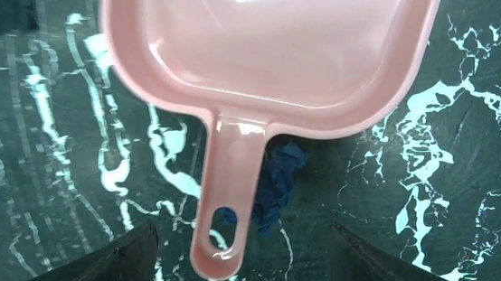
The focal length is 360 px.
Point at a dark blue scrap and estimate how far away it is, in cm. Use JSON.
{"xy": [278, 185], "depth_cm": 18.7}
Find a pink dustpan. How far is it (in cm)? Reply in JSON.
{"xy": [270, 37], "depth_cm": 17.3}
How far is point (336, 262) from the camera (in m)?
0.129
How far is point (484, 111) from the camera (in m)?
0.171
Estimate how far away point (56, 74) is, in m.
0.201
